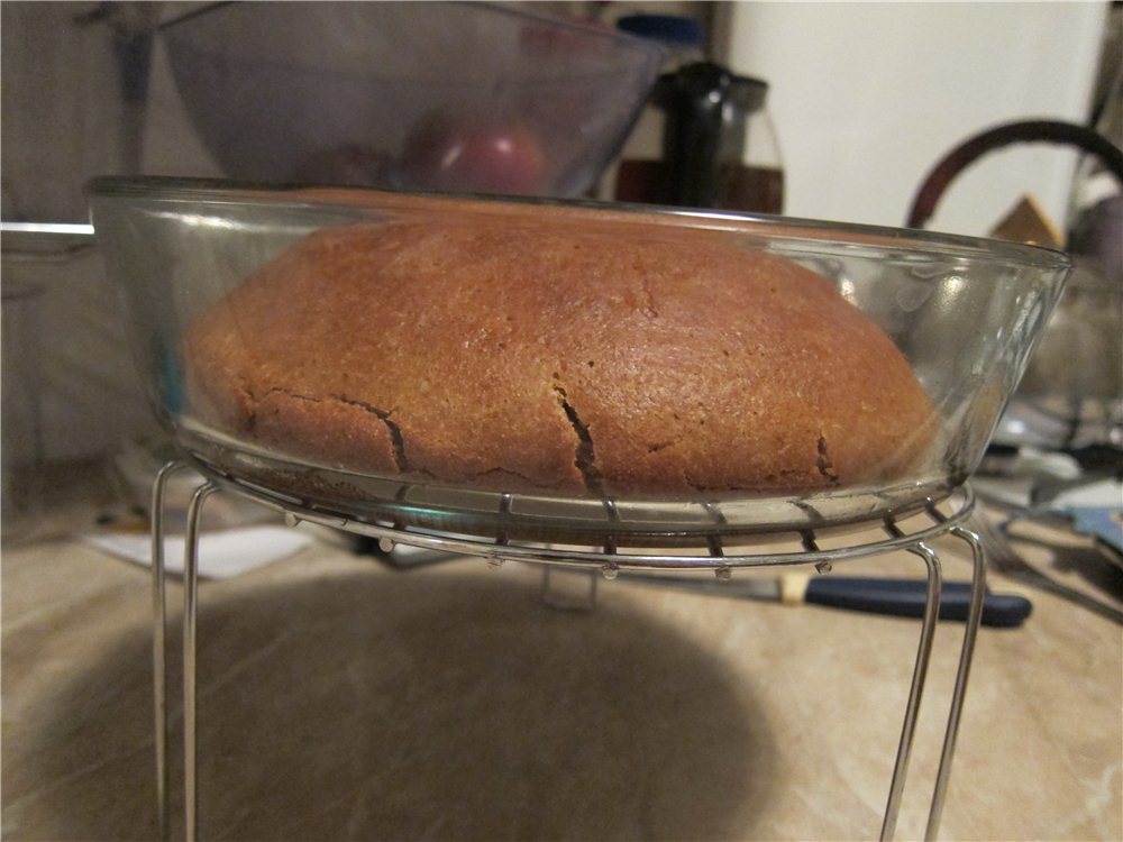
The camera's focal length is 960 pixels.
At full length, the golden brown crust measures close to 19.8 cm.
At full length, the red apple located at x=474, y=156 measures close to 6.7 cm.
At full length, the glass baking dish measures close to 24.3 cm.
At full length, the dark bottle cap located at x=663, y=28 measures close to 4.6 cm.
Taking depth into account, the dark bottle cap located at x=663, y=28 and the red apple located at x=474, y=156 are 14.4 cm apart.
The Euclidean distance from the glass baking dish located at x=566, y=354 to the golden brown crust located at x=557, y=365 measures 0.4 cm.
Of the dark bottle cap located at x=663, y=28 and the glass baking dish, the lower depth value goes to the glass baking dish.
